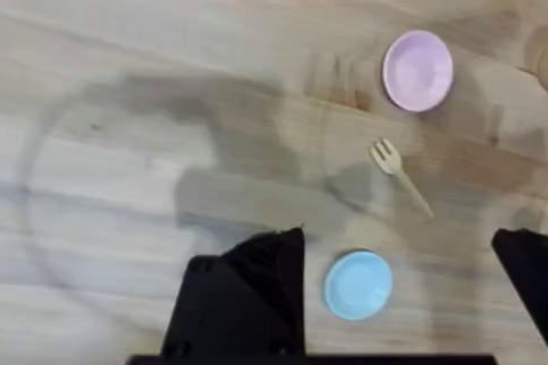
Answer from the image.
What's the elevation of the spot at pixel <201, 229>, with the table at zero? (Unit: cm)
Its height is 0.0cm.

